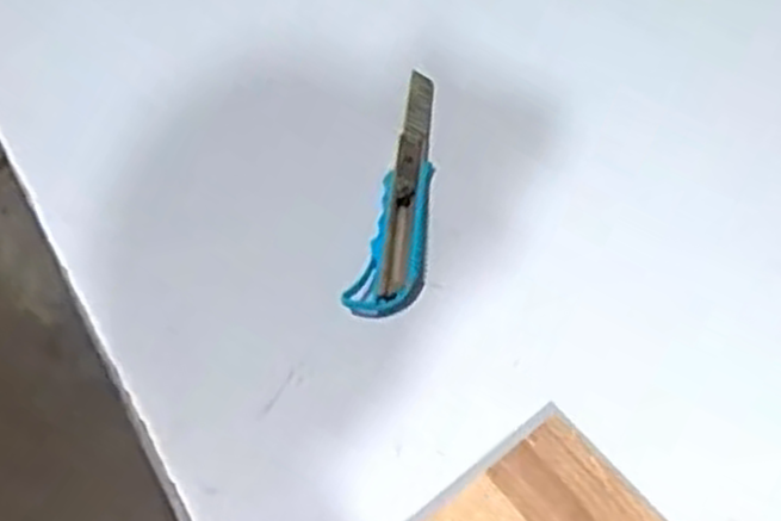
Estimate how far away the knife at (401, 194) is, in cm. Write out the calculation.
Edge pixels: (434, 84), (360, 318)
Actual span parallel to the image plane ≈ 17.5 cm
Apparent span = √((434 - 360)² + (318 - 84)²) = 245 px
Focal length ≈ 950 px
Distance = focal length × actual span / apparent span = 950 × 17.5 / 245 = 67.9 cm
